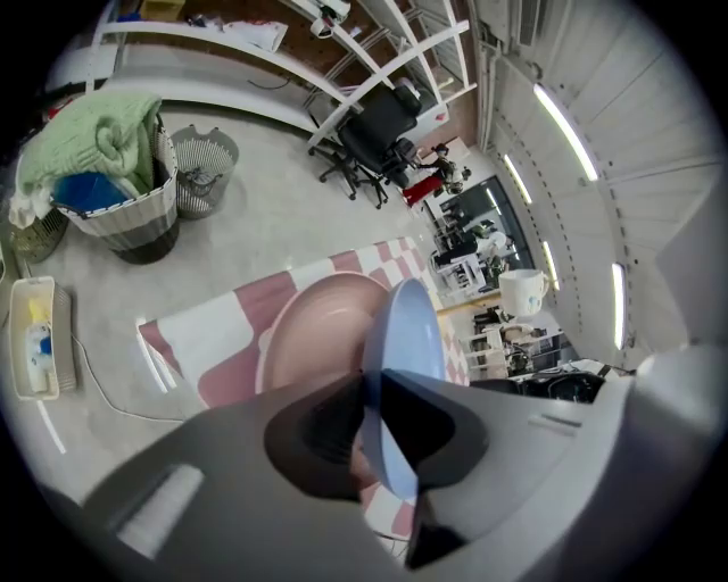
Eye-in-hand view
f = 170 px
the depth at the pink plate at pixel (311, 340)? 17 cm from the camera.
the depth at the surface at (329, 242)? 122 cm from the camera.
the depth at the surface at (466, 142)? 355 cm from the camera.
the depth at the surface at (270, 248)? 84 cm from the camera.
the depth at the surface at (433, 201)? 505 cm from the camera.
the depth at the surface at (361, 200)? 181 cm from the camera.
